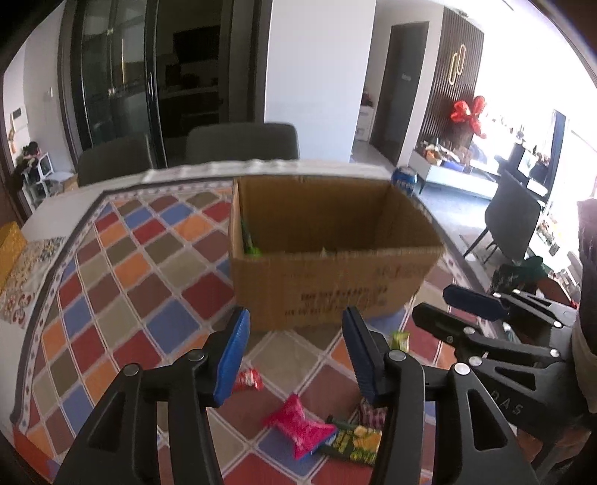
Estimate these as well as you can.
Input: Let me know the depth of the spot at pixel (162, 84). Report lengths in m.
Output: Roughly 2.263m.
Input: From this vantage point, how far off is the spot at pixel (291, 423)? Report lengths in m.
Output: Close to 0.191m.
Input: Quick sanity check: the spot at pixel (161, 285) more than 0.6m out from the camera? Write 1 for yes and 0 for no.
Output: 0
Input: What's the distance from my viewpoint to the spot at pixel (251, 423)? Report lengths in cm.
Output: Close to 21.0cm.
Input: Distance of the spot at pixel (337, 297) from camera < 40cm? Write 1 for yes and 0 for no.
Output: 1
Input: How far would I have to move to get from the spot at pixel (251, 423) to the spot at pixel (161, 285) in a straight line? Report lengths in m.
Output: roughly 0.254m
